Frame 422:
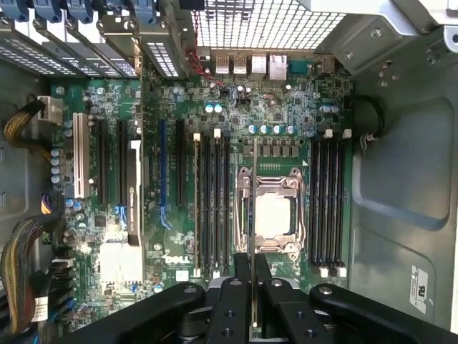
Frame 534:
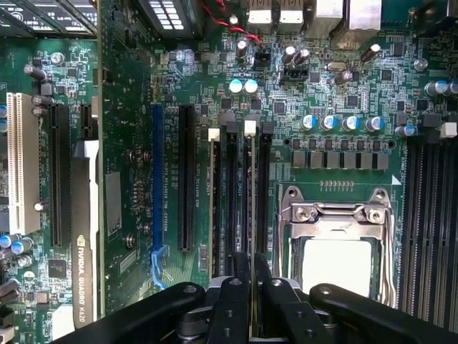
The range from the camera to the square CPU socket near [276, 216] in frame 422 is 0.30 m.
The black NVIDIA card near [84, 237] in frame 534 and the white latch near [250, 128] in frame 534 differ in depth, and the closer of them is the black NVIDIA card.
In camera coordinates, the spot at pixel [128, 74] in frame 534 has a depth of 0.13 m.
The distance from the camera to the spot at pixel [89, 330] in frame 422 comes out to 0.08 m.
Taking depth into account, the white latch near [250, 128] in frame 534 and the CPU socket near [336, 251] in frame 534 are 0.09 m apart.
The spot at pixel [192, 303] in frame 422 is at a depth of 0.09 m.
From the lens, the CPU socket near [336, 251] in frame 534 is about 0.18 m away.
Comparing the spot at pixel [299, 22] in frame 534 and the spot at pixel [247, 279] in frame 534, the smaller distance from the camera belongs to the spot at pixel [247, 279] in frame 534.
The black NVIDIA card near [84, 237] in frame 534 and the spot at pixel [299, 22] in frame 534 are 0.16 m apart.
